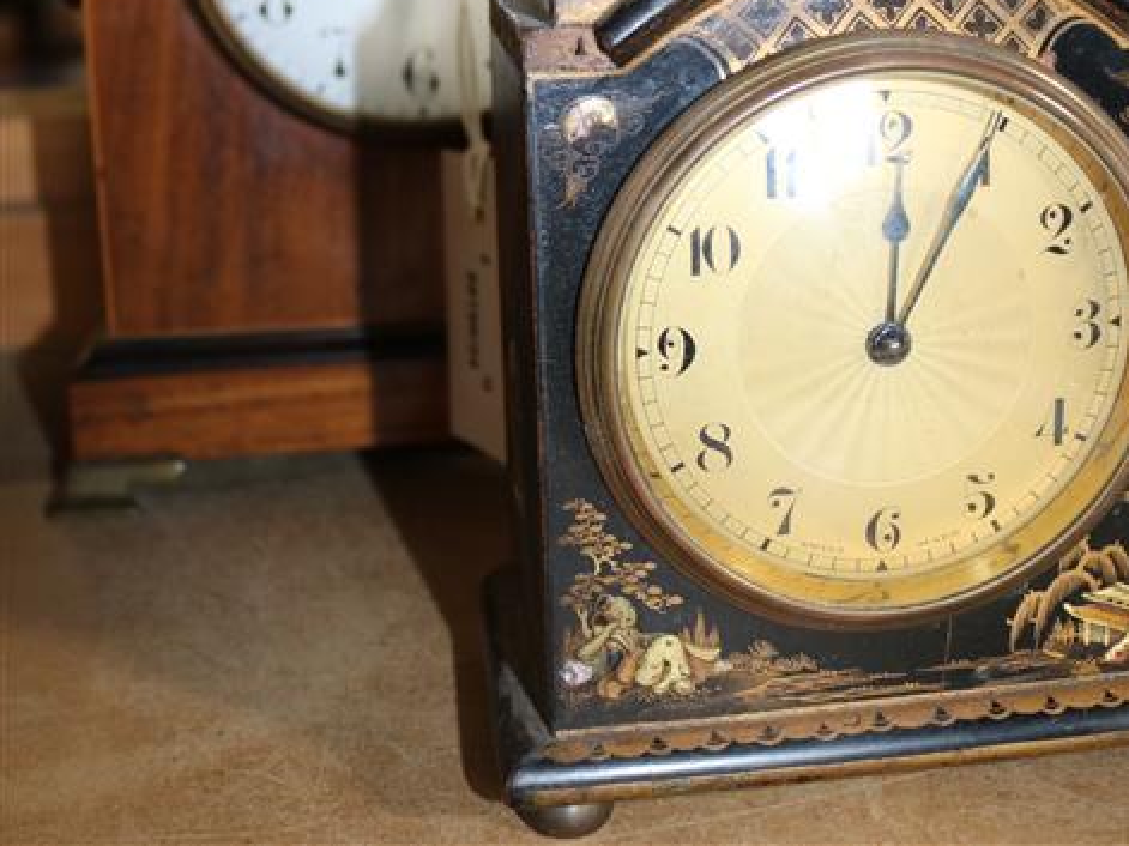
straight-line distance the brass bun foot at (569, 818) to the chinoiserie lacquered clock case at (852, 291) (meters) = 0.11
